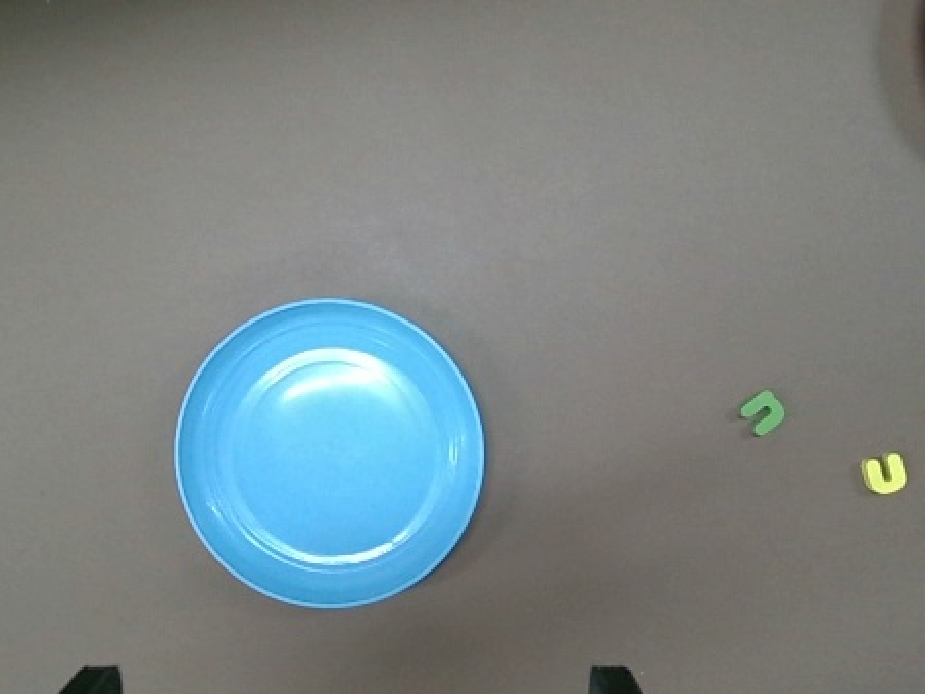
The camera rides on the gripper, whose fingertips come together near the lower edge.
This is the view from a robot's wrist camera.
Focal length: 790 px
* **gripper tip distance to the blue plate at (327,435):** 36.0 cm
